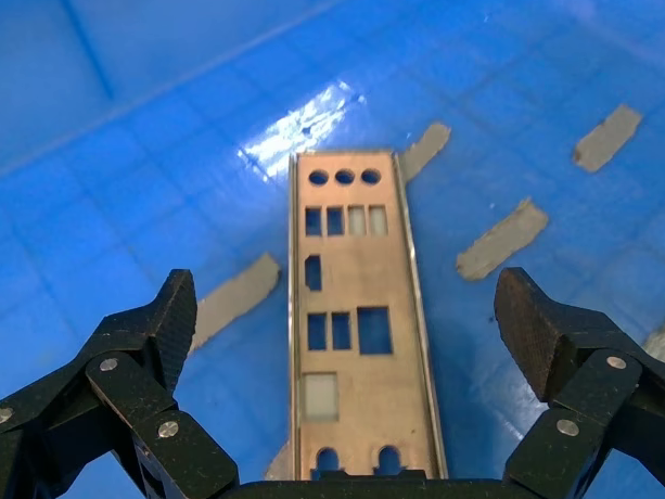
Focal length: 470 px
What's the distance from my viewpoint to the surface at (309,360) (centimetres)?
14.5
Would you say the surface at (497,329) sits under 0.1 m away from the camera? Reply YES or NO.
NO
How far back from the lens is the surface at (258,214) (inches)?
6.7
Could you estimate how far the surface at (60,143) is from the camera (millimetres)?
182
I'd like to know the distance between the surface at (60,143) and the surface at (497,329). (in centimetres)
17.8
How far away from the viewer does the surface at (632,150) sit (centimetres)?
19.7
